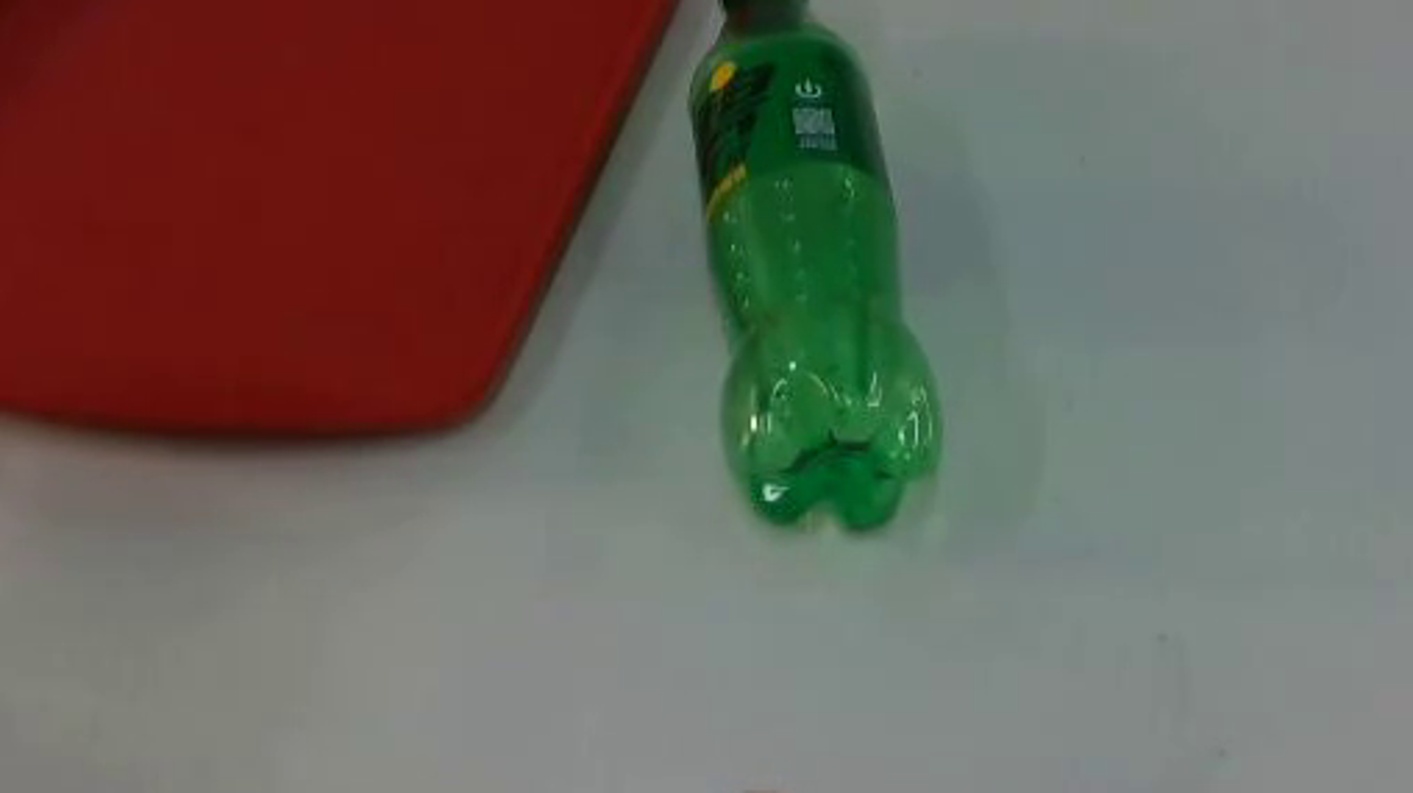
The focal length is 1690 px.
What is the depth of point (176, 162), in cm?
58.9
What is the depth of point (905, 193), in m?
0.58
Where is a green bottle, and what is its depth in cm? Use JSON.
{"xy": [833, 413], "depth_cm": 45.7}
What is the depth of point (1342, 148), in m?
0.59
